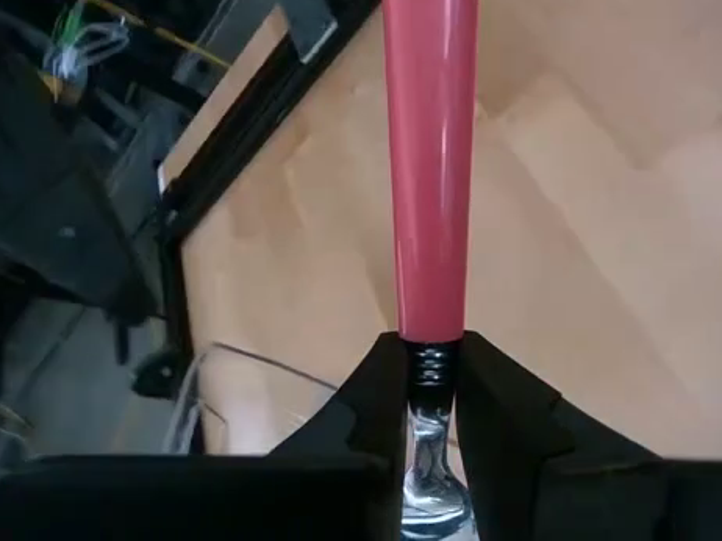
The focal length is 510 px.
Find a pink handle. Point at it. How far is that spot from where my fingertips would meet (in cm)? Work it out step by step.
Where the fingertips would meet: at (426, 352), depth ≈ 11.0 cm
Pink handle: at (428, 3), depth ≈ 8.2 cm
Forward = object depth - fingertip depth = 8.2 - 11.0 = -2.8 cm
Right of the fingertips ≈ -0.2 cm
Down from the fingertips ≈ -6.1 cm
Total distance = √(forward² + right² + down²) = √((-2.8)² + (-0.2)² + (-6.1)²) = 6.7 cm
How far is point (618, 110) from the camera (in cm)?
28.4
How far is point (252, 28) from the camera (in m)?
2.62
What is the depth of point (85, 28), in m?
1.75
